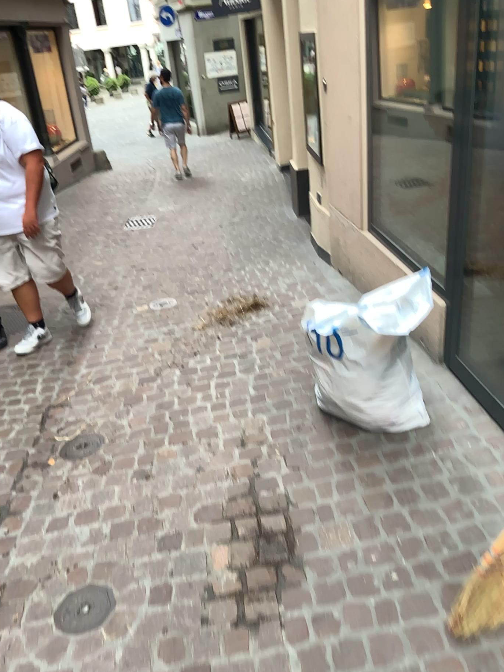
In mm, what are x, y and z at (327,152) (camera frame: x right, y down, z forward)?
(490, -1196, 3797)

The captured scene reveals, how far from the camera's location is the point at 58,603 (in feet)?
6.38

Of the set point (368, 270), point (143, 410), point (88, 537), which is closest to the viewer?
point (88, 537)

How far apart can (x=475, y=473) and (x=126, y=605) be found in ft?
4.33

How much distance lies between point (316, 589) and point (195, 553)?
1.48ft

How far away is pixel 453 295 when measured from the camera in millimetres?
3326

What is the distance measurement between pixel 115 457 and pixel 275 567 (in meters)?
1.03

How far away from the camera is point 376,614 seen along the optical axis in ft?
5.67

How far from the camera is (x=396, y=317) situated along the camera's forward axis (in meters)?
2.10

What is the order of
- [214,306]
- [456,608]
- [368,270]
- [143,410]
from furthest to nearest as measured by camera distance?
1. [214,306]
2. [368,270]
3. [143,410]
4. [456,608]

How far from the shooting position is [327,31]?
343 centimetres

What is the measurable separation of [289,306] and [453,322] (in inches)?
51.9

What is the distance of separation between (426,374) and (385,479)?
0.74 meters

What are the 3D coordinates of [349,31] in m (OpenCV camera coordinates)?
(0.54, -1.70, 3.24)

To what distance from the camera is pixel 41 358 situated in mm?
3875

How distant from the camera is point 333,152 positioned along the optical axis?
3742 mm

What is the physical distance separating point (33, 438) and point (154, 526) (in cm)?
104

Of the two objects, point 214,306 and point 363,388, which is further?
point 214,306

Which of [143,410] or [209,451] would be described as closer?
[209,451]

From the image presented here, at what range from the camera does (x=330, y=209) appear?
402 cm

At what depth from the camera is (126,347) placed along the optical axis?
3847 millimetres

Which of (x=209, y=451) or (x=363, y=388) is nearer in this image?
(x=363, y=388)

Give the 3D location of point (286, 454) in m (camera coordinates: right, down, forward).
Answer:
(0.14, 0.50, 2.49)
